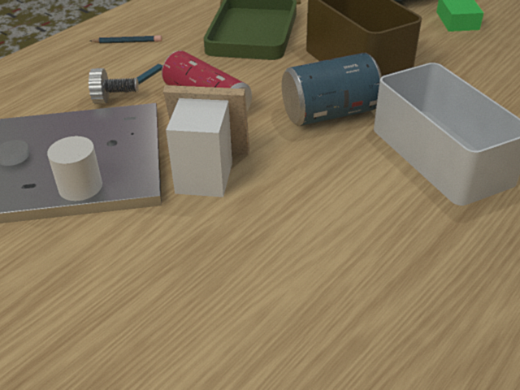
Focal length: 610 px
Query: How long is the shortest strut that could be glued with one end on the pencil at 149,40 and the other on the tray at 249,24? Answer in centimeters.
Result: 7.6 cm
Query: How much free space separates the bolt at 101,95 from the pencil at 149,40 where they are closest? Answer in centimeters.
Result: 14.7 cm
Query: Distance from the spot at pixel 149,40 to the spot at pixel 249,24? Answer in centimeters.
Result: 16.5 cm
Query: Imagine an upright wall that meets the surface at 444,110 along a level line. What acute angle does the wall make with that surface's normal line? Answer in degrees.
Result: 90°
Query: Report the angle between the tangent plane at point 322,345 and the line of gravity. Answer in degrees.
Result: 90°
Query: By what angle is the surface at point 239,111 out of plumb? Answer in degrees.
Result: 12°
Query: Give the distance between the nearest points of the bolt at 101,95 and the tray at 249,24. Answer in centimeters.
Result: 14.4 cm
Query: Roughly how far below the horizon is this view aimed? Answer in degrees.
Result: 41°
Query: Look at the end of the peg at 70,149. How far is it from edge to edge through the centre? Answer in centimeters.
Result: 4.9 cm
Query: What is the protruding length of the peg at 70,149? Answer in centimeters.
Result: 5.2 cm
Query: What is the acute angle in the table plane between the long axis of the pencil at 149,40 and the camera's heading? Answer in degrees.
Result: 90°
